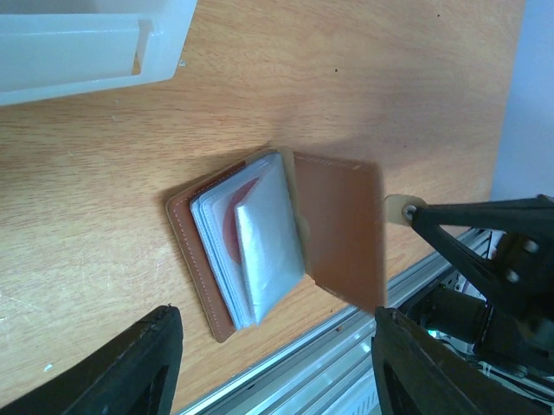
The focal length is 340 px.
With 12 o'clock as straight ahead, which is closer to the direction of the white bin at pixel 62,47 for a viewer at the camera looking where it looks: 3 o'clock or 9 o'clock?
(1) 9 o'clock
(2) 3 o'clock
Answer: 1
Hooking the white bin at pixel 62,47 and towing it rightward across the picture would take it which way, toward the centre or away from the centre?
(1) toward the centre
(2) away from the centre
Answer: 1
